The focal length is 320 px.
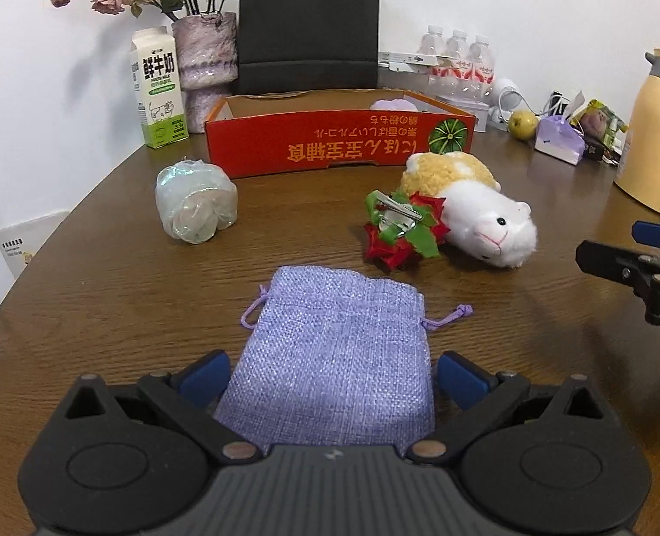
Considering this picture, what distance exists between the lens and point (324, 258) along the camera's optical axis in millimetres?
231

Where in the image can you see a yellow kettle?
(653, 135)

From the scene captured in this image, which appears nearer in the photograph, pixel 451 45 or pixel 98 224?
pixel 98 224

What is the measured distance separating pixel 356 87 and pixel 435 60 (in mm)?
163

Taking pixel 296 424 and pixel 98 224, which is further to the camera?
pixel 98 224

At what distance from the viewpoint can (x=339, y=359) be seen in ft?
0.492

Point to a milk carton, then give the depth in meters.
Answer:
(156, 91), 0.453 meters

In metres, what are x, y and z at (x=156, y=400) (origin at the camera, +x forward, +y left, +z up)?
(0.075, 0.048, -0.036)

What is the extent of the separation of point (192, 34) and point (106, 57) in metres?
0.292

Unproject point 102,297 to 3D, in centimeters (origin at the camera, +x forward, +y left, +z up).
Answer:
(19.7, 16.9, -2.1)

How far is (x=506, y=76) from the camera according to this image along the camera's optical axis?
0.643 m

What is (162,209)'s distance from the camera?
22.5 centimetres

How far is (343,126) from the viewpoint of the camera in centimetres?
33.8

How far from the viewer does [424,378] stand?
0.140 m

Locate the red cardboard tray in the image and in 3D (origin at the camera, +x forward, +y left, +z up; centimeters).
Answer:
(336, 148), at (35.4, -0.8, 13.8)

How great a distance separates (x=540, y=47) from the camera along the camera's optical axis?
0.583 meters

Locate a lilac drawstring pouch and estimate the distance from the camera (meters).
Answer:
[332, 356], 0.151 meters

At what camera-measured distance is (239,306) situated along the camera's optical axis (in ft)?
0.630

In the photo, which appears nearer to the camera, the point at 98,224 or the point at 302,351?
the point at 302,351

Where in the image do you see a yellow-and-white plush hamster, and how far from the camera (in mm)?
(471, 204), 204 mm

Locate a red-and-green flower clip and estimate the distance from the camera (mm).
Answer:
[402,230], 204 mm

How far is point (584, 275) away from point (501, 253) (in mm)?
111

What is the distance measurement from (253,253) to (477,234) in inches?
6.25
